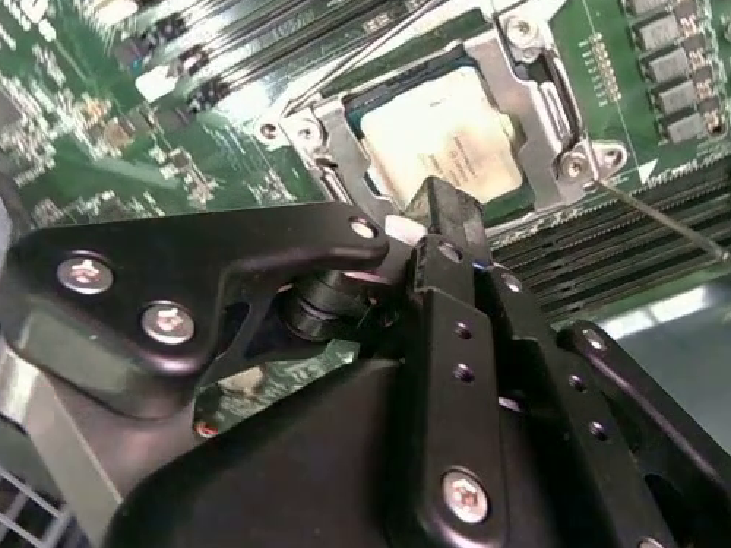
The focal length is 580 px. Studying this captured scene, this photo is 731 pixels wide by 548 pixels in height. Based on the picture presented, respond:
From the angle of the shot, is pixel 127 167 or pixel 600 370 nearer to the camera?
pixel 600 370

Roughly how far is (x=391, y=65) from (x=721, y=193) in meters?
0.116

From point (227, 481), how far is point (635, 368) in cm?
8.8

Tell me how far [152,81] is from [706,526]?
6.47 inches

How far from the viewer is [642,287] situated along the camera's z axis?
207 mm

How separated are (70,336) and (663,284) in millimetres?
198

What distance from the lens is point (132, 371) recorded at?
0.228 ft

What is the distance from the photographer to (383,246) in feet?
0.381

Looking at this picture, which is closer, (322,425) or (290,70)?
(322,425)

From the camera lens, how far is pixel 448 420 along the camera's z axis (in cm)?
7.5

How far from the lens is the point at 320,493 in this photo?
6.7cm

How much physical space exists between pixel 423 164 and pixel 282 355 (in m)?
0.091

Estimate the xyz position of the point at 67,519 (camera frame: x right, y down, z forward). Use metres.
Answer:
(-0.127, 0.105, 0.260)

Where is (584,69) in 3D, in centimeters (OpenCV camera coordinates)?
(6.6, -6.1, 16.7)

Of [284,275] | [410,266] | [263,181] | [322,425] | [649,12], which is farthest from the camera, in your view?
[263,181]

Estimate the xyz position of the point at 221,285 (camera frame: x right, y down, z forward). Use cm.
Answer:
(-2.1, 0.2, 8.5)

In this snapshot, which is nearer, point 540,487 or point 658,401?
point 540,487

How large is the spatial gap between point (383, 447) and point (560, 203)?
139 millimetres

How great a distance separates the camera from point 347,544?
6.3 centimetres

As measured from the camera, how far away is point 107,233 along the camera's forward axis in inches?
3.26

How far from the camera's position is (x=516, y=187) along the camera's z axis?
7.17 inches

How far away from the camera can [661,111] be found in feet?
0.547

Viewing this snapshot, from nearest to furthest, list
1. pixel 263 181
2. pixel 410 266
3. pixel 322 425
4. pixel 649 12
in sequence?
pixel 322 425, pixel 410 266, pixel 649 12, pixel 263 181
